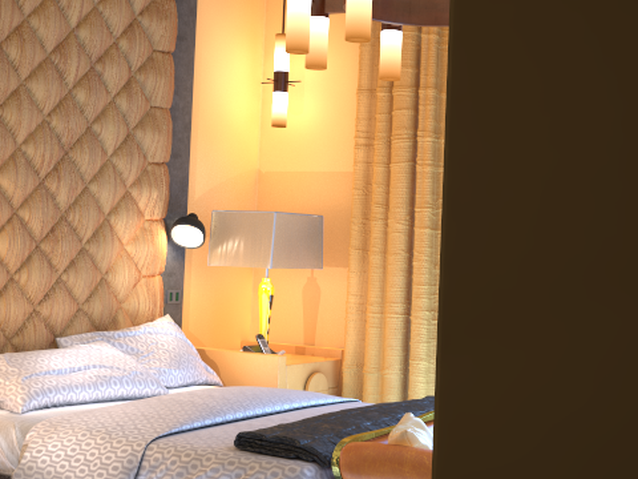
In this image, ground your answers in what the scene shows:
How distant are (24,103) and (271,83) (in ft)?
5.82

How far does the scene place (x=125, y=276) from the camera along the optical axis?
5.98 meters

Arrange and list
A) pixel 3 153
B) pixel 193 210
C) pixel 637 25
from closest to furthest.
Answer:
pixel 637 25 < pixel 3 153 < pixel 193 210

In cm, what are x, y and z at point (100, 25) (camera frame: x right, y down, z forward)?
(-106, -104, 576)

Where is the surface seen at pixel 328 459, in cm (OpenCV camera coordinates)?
(4, 74, 400)

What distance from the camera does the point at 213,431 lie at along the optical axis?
14.7ft

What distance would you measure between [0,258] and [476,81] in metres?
4.61

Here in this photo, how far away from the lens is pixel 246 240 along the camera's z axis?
20.4 feet

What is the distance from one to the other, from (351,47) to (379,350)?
1.74 meters

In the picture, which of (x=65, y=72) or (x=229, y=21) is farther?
(x=229, y=21)

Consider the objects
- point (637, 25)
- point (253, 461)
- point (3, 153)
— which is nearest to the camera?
point (637, 25)

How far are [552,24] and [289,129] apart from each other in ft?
19.7

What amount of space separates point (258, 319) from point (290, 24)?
10.2 ft

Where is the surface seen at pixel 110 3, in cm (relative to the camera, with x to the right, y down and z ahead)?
(-102, -116, 583)

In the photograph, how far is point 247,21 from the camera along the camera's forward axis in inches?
273

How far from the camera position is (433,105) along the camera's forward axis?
6.21 meters

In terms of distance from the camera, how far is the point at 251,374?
20.3 ft

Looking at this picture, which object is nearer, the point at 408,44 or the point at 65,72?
the point at 65,72

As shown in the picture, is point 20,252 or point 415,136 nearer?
point 20,252

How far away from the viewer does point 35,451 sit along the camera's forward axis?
4.45 meters

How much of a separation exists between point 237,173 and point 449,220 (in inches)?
233

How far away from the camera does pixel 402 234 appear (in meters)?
6.27

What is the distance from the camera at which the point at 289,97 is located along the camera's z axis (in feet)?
22.8
